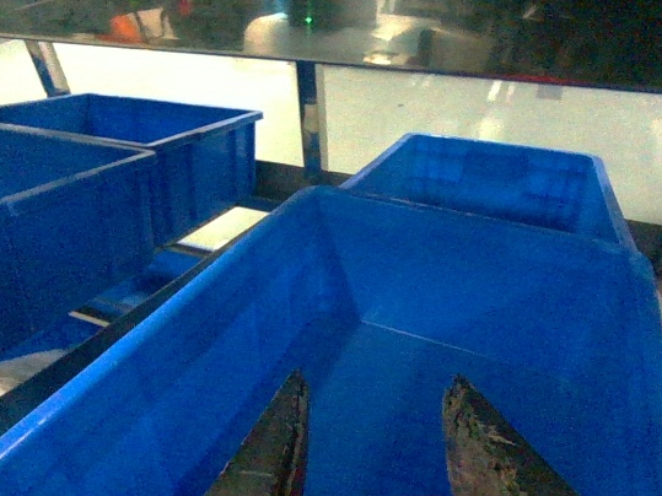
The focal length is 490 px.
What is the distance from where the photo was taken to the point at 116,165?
2.095 ft

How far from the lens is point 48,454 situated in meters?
0.251

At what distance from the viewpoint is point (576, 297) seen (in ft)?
1.537

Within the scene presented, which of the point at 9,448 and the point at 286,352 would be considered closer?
the point at 9,448

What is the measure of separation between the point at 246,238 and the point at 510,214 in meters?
0.604

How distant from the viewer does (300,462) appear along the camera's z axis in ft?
0.286

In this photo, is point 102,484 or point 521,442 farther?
point 102,484

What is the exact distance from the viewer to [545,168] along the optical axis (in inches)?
33.30

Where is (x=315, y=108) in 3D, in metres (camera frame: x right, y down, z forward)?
(-0.029, -0.255, 0.916)

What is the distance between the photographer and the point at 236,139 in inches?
37.34

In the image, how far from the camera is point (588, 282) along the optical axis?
0.457 m

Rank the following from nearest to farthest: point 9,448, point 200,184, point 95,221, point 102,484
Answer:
1. point 9,448
2. point 102,484
3. point 95,221
4. point 200,184

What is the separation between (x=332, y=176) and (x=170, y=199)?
33.4 centimetres

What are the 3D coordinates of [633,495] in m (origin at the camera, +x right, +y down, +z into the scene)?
(0.167, 0.137, 0.262)

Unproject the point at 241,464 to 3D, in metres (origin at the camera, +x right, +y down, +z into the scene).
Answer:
(-0.013, 0.032, 0.070)

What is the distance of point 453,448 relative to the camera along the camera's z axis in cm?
8.9

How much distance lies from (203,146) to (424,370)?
0.556 meters

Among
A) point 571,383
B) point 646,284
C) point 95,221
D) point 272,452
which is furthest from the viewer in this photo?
point 95,221

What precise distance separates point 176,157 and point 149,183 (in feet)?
0.256

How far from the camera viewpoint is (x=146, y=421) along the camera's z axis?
1.066ft

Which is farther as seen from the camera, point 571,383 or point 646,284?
point 571,383

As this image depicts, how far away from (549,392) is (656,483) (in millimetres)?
264

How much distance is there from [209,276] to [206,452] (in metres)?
0.156
